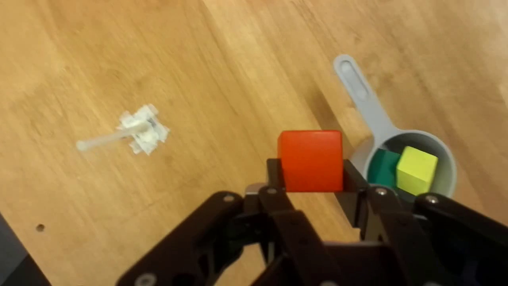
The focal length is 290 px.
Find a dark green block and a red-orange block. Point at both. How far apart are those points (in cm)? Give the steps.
Dark green block: pixel (383, 167), depth ~ 28.4 cm
Red-orange block: pixel (312, 159), depth ~ 15.1 cm
Difference in the image plane ~ 9.7 cm
Depth difference = 28.4 - 15.1 = 13.3 cm
Straight-line distance = sqrt(difference in the image plane**2 + depth difference**2) = sqrt(9.7**2 + 13.3**2) = 16.5 cm
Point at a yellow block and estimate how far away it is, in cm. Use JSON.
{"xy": [417, 170], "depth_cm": 26.6}
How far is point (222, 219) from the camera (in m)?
0.106
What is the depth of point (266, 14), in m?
0.305
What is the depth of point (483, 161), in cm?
32.8
